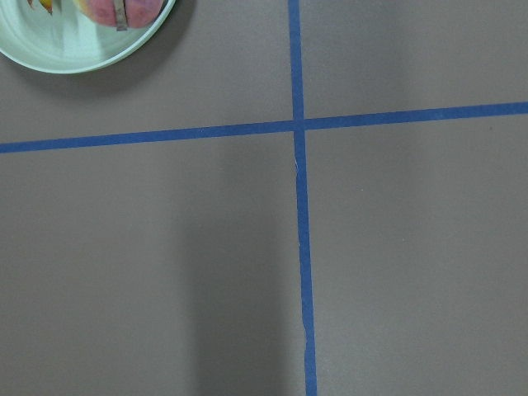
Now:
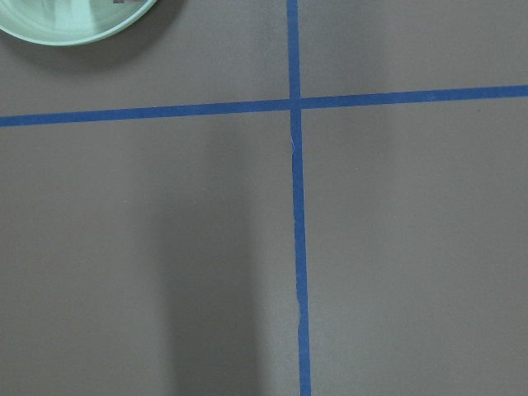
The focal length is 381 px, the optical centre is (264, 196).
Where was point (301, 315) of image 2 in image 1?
[308, 340]
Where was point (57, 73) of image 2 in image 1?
[66, 99]
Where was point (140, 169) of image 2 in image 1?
[146, 192]
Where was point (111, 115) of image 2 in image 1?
[118, 139]
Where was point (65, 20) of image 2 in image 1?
[73, 48]
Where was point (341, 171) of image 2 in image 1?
[346, 192]
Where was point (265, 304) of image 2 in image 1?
[270, 329]
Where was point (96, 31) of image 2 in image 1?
[102, 58]
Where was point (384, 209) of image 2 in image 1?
[392, 232]
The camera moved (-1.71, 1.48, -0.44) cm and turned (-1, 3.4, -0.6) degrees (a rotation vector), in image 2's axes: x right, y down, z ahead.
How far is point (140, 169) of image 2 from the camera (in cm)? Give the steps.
Match in image 1: (146, 192)
Lens distortion: small
Corrected for the turn = (146, 192) rotated by (1, -3.4, 0.6) degrees = (121, 184)
Disparity in x = 121 - 140 = -19 px
Pixels from centre = 121 - 264 = -143 px
Depth = (focal length * move right - pixels from centre * move ahead) / disparity = (381 * (-1.71) - (-143) * (-0.44)) / (-19) = (-651.51 - 62.92) / (-19) = -714.43 / (-19) = 37.6 cm
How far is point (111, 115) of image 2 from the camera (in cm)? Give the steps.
Match in image 1: (118, 139)
Lens distortion: small
Corrected for the turn = (118, 139) rotated by (1, -3.4, 0.6) degrees = (92, 129)
Disparity in x = 92 - 111 = -19 px
Pixels from centre = 92 - 264 = -172 px
Depth = (focal length * move right - pixels from centre * move ahead) / disparity = (381 * (-1.71) - (-172) * (-0.44)) / (-19) = (-651.51 - 75.68) / (-19) = -727.19 / (-19) = 38.3 cm
